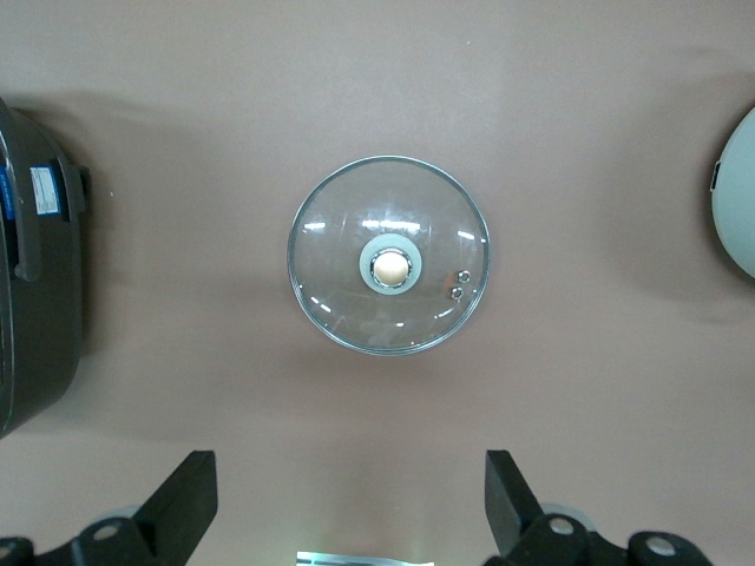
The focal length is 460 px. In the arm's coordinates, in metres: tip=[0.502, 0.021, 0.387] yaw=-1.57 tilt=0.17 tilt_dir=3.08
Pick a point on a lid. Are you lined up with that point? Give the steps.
Lid: pixel (389, 254)
Where the gripper would land: (374, 266)
Offset right in the picture ≈ 0.017 m
Offset up in the picture ≈ 0.013 m
Picture right, in the arm's axes = (cos(yaw), sin(yaw)) = (cos(-1.57), sin(-1.57)) = (0.001, -1.000)
Picture up, in the arm's axes = (-sin(yaw), cos(yaw)) = (1.000, 0.001)
Move = offset right * picture right + offset up * picture up = 0.017 * (0.001, -1.000) + 0.013 * (1.000, 0.001) = (0.013, -0.017) m
New position = tip + move = (0.502, 0.021) + (0.013, -0.017) = (0.515, 0.004) m
Distance to move = sqrt(0.013^2 + (-0.017)^2) = 0.021 m
Lined up (within 0.02 m)? 0.021 >= 0.02, so no
